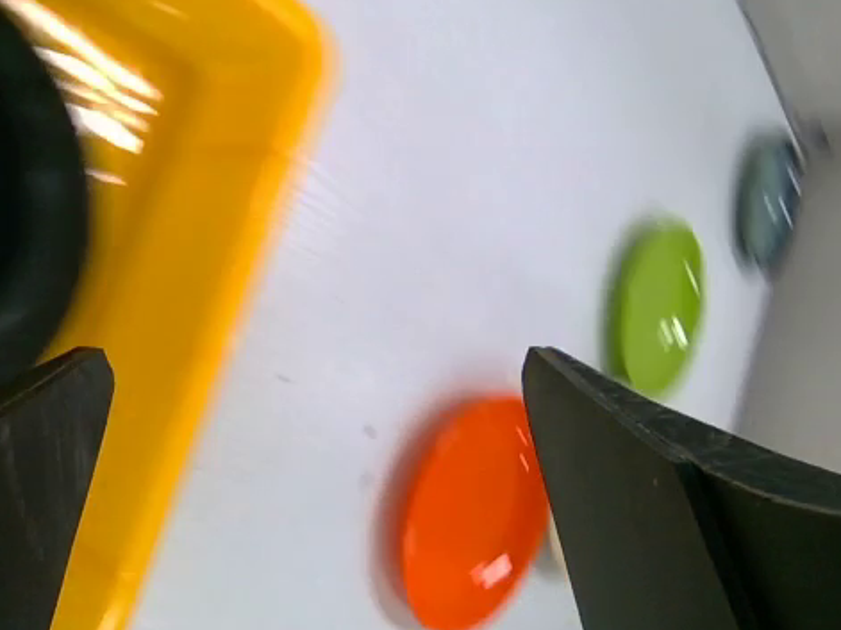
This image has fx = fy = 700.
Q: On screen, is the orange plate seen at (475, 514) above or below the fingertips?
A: Below
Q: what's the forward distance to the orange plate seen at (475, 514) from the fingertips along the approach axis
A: 8.2 centimetres
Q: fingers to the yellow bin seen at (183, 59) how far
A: 16.6 centimetres
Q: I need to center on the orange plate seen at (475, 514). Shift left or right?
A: Right
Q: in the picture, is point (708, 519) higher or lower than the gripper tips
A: Lower
